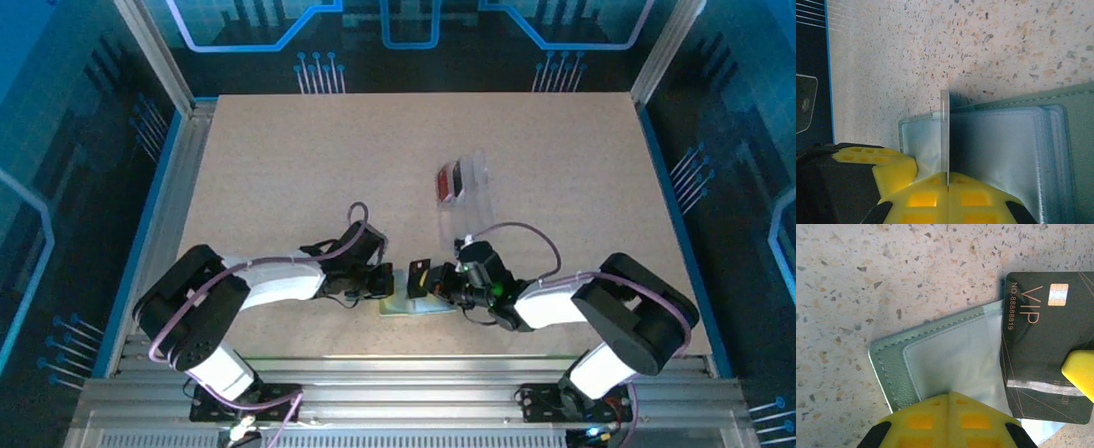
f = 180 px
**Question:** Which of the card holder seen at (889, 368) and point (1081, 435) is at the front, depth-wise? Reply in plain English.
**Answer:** The card holder seen at (889, 368), it seems.

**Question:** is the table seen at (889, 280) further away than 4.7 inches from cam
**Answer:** No

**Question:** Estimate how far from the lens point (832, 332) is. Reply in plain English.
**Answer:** Depth: 2.7 inches.

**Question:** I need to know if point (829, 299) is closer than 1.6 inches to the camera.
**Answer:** No

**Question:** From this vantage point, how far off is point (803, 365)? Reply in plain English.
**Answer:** That's 2.6 inches.

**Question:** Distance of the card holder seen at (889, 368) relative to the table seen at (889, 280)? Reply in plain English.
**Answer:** Just about 1.5 inches.

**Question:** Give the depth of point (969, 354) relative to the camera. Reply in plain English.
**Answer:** Around 3.8 inches.

